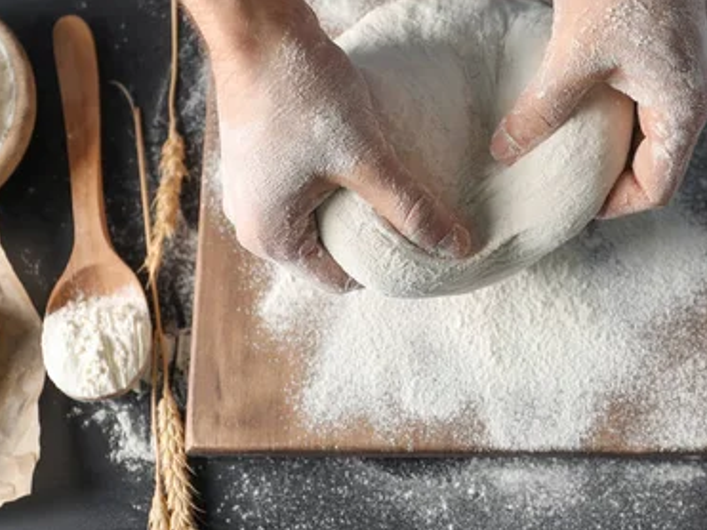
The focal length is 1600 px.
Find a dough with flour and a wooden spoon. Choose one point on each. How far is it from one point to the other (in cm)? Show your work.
Dough with flour: at (452, 138), depth ≈ 69.9 cm
Wooden spoon: at (86, 191), depth ≈ 80.7 cm
Offset in the image plane ≈ 19.0 cm
Depth offset = 80.7 - 69.9 = 10.8 cm
Distance = sqrt(offset in the image plane^2 + depth offset^2) = sqrt(19.0^2 + 10.8^2) = 21.9 cm
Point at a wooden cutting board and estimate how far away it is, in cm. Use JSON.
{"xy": [662, 361], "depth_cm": 76.5}
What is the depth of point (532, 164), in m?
0.698
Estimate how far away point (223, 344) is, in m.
0.768
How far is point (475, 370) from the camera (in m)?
0.761
